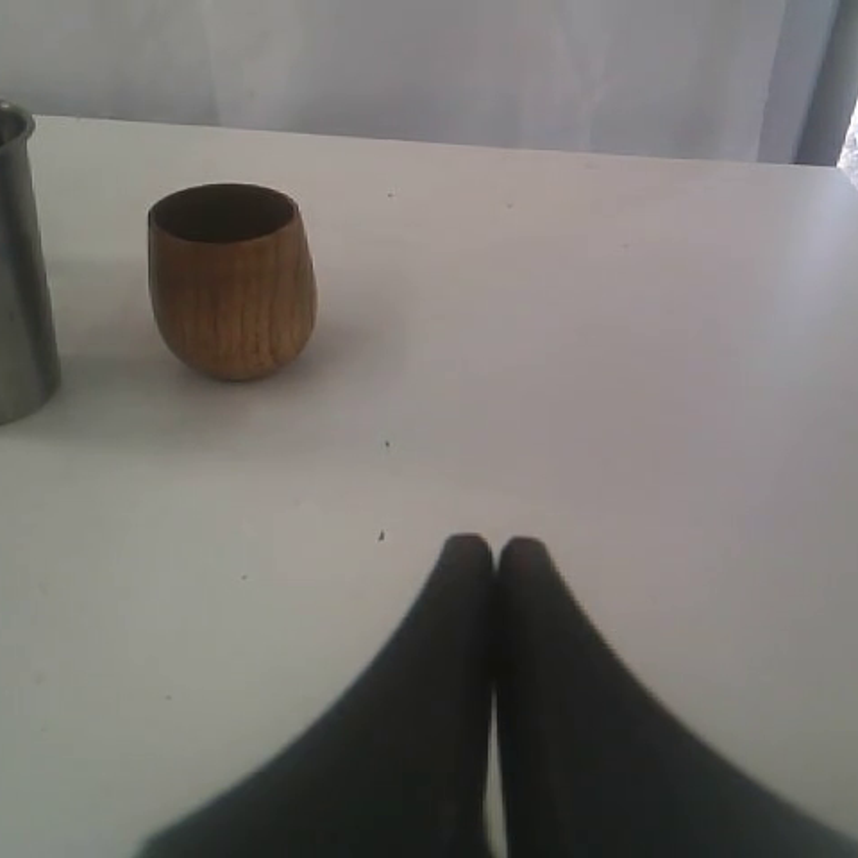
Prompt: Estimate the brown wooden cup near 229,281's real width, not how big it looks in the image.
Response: approx. 81 mm

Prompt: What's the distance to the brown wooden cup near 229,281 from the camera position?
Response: approx. 417 mm

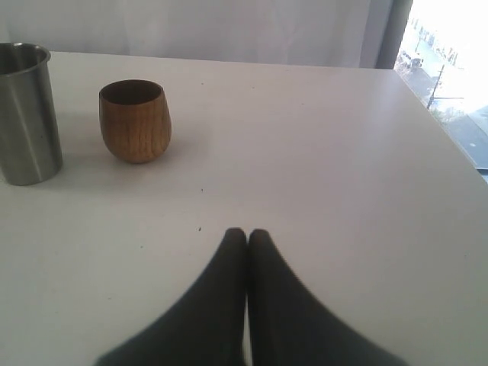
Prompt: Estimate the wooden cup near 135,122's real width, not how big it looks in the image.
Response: approx. 80 mm

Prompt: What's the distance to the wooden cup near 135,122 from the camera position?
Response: approx. 419 mm

